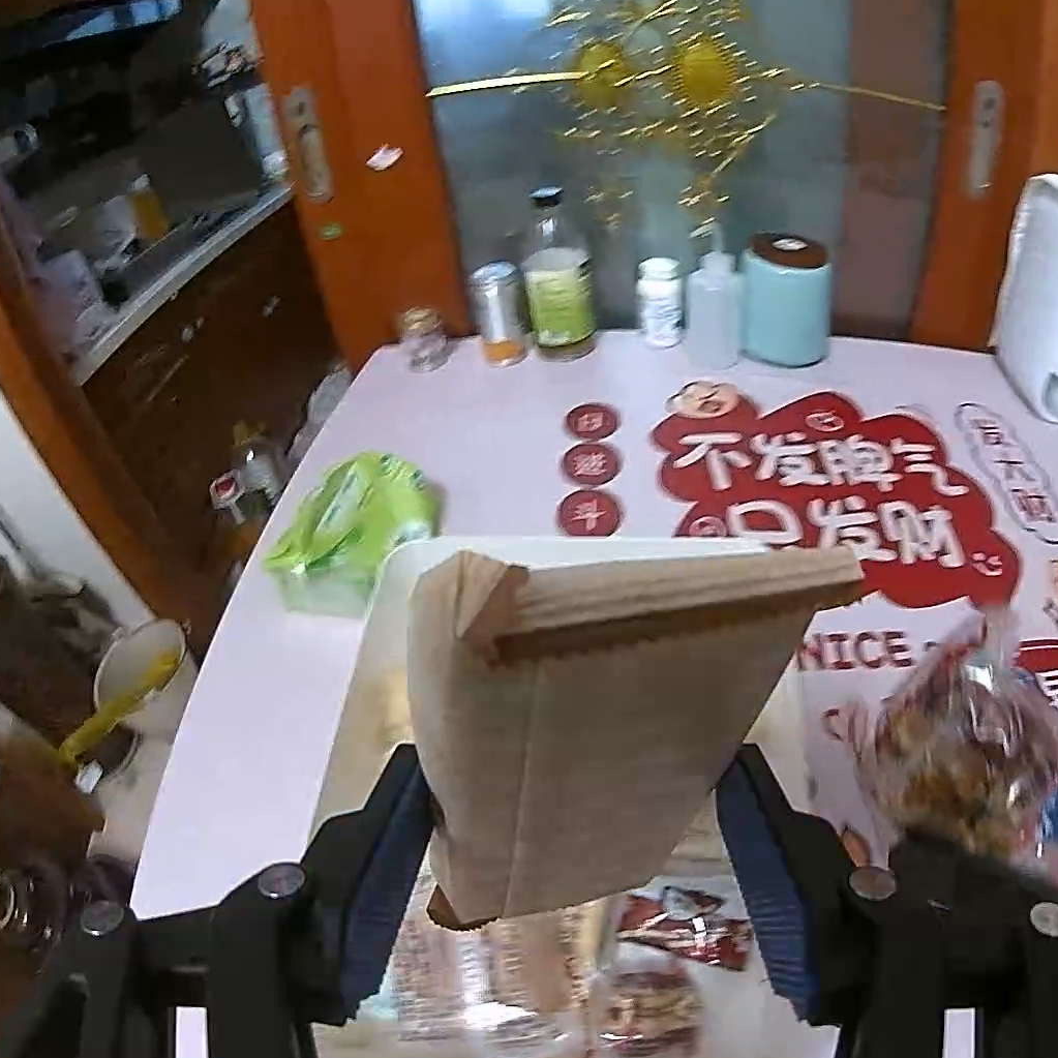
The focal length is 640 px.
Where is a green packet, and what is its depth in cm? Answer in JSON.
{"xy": [373, 503], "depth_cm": 49.3}
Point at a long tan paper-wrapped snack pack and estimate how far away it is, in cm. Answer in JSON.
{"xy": [580, 703], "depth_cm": 8.1}
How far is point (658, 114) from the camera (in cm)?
54.7
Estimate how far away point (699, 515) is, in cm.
51.8
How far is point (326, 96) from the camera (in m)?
0.52
